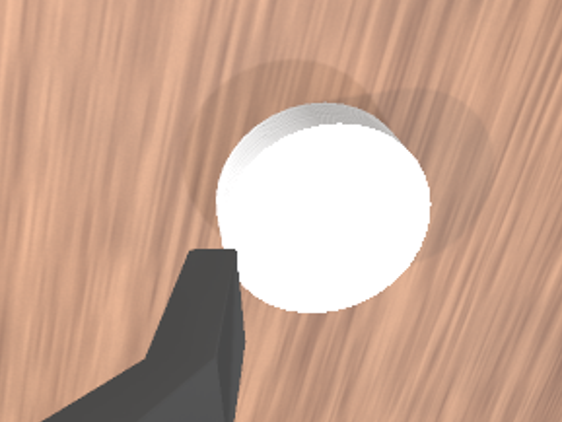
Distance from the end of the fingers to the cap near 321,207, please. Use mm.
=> around 65 millimetres
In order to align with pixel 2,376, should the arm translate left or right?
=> left
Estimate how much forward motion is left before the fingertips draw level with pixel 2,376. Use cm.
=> around 4.8 centimetres
